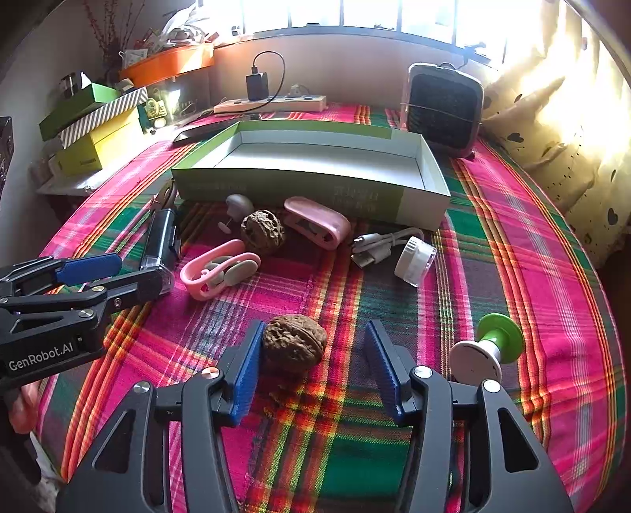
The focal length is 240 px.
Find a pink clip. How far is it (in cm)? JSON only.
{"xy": [315, 221], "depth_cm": 15.4}
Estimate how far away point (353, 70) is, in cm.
45.2
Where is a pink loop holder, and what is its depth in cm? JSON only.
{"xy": [217, 269], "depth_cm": 13.4}
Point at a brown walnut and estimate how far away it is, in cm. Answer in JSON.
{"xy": [293, 341], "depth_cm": 10.3}
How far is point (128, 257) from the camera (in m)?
0.166
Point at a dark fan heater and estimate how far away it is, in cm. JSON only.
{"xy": [444, 111], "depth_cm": 24.5}
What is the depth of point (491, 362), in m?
0.080
